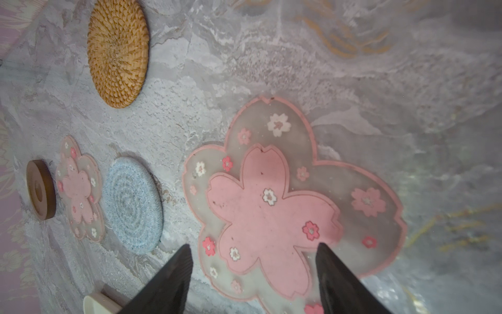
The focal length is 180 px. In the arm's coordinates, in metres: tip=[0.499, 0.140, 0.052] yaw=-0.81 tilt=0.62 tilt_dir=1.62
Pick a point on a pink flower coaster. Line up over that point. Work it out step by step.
Pink flower coaster: at (272, 201)
Where the gripper would land: (272, 227)
Error right in the picture ≈ 0.000 m
Error up in the picture ≈ 0.018 m
Picture right, in the arm's axes = (cos(yaw), sin(yaw)) = (cos(-0.81), sin(-0.81)) = (0.689, -0.724)
Picture up, in the arm's axes = (-sin(yaw), cos(yaw)) = (0.724, 0.689)
Move = error right × picture right + error up × picture up = 0.000 × (0.689, -0.724) + 0.018 × (0.724, 0.689) = (0.013, 0.012) m
Goal = tip + move = (0.499, 0.140) + (0.013, 0.012) = (0.512, 0.152) m
Distance to move = √(0.013² + 0.012²) = 0.018 m
Lined up before the move (within 0.02 m)? 0.018 < 0.02, so yes
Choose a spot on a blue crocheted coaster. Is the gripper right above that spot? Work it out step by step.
Blue crocheted coaster: at (133, 209)
Where the gripper would land: (272, 227)
Error right in the picture ≈ -0.161 m
Error up in the picture ≈ -0.015 m, after correcting for the viewing angle (in raw pixels, the point is above the landing spot)
Picture right, in the arm's axes = (cos(yaw), sin(yaw)) = (cos(-0.81), sin(-0.81)) = (0.689, -0.724)
Picture up, in the arm's axes = (-sin(yaw), cos(yaw)) = (0.724, 0.689)
Move = error right × picture right + error up × picture up = -0.161 × (0.689, -0.724) + (-0.015) × (0.724, 0.689) = (-0.122, 0.106) m
Goal = tip + move = (0.499, 0.140) + (-0.122, 0.106) = (0.377, 0.246) m
Distance to move = √((-0.122)² + 0.106²) = 0.162 m
Lined up (within 0.02 m)? 0.162 ≥ 0.02, so no
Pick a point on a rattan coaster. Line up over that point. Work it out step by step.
Rattan coaster: at (117, 37)
Where the gripper would land: (272, 227)
Error right in the picture ≈ -0.161 m
Error up in the picture ≈ 0.152 m
Picture right, in the arm's axes = (cos(yaw), sin(yaw)) = (cos(-0.81), sin(-0.81)) = (0.689, -0.724)
Picture up, in the arm's axes = (-sin(yaw), cos(yaw)) = (0.724, 0.689)
Move = error right × picture right + error up × picture up = -0.161 × (0.689, -0.724) + 0.152 × (0.724, 0.689) = (-0.001, 0.221) m
Goal = tip + move = (0.499, 0.140) + (-0.001, 0.221) = (0.498, 0.361) m
Distance to move = √((-0.001)² + 0.221²) = 0.221 m
Lined up before the move (within 0.02 m)? 0.221 ≥ 0.02, so no
